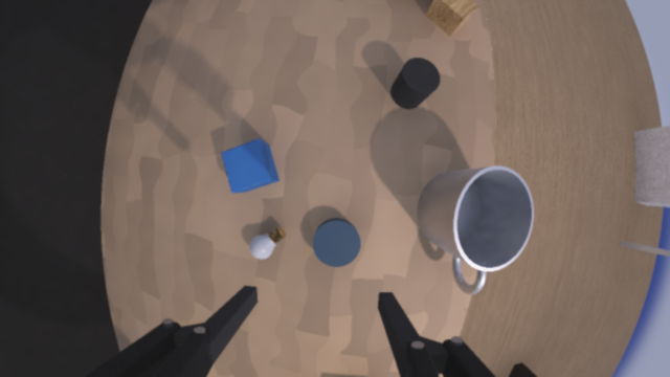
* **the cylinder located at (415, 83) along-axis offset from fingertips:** 93 millimeters.
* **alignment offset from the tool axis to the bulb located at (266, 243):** Left: 63 millimeters, up: 3 millimeters.
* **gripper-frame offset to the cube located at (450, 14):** Right: 152 millimeters, up: 276 millimeters, forward: 112 millimeters.
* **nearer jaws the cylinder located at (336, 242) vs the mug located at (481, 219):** The cylinder.
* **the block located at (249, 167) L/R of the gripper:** Left.
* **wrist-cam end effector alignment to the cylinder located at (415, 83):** Right: 86 millimeters, up: 161 millimeters.
